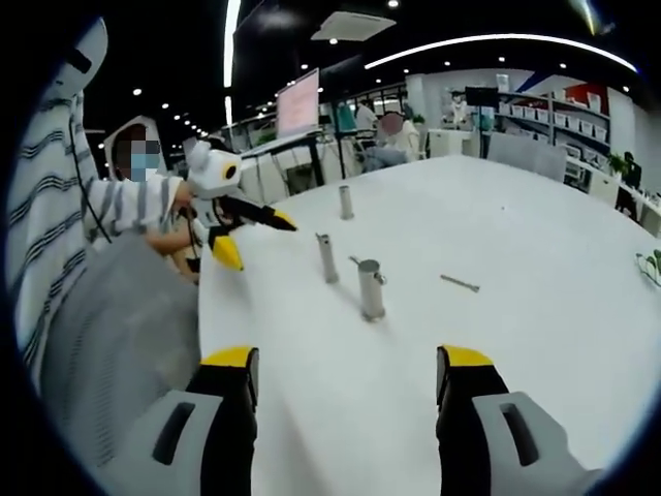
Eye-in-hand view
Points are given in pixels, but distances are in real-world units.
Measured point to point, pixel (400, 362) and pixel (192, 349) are 9.8 in apart.
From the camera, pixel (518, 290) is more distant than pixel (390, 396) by 2.1 in.
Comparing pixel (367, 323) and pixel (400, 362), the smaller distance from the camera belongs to pixel (400, 362).
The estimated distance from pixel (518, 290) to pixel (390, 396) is 7.7 in.
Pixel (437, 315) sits 8.1 in from the camera.
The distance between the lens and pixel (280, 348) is 7.9 in.
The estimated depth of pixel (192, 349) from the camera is 8.5 in.
